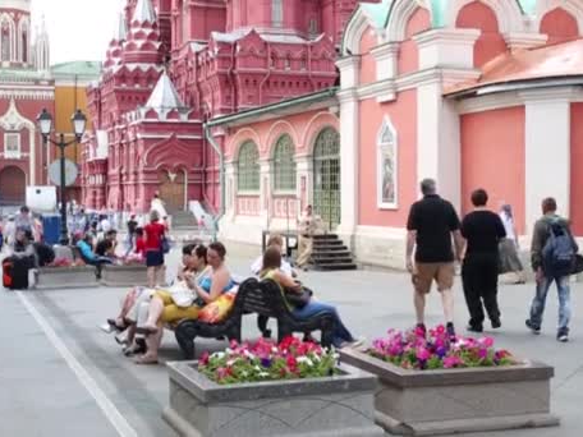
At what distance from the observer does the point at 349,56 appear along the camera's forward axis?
23.7 m

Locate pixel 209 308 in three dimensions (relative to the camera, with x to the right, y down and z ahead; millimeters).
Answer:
(-807, 882, 9827)

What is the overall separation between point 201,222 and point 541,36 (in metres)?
25.7

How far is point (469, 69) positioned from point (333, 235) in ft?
19.2

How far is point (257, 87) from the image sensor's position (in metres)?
48.6

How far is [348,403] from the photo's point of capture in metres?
6.37

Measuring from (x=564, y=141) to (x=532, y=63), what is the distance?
1913mm

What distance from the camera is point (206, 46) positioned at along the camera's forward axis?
50704mm

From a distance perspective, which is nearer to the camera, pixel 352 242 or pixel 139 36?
pixel 352 242

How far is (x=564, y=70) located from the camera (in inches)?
725

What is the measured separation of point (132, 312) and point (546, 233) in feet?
15.2

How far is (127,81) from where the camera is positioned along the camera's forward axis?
58.6 m

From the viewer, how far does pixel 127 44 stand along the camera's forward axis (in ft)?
193

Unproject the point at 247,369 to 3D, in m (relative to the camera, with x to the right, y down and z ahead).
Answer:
(-0.28, 0.97, 6.42)

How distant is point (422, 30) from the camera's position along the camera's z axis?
20986 millimetres

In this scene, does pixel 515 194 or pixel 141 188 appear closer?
pixel 515 194

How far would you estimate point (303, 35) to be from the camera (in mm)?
52229

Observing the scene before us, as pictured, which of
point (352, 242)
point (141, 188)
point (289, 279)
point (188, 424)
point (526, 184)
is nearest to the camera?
point (188, 424)

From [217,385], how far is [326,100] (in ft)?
63.0

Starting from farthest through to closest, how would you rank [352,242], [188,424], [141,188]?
1. [141,188]
2. [352,242]
3. [188,424]

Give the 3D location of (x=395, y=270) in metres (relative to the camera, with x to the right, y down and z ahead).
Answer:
(2.26, 1.12, 21.81)

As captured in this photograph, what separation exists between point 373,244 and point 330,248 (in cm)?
140
